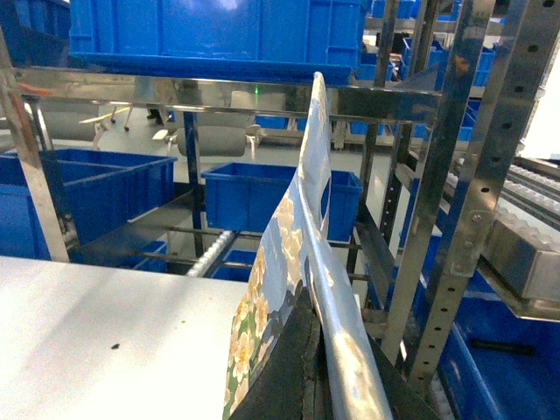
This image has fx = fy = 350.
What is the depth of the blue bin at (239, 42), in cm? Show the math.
True span ≈ 40.3 cm
Endpoints: (70, 42), (360, 42)
Span in pixels = 360 − 70 = 290 px
Depth = focal length × true span / span in pixels = 350 × 40.3 / 290 = 48.6 cm
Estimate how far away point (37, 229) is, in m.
0.73
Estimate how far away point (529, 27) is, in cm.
44.3
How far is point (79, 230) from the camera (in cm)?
82.2
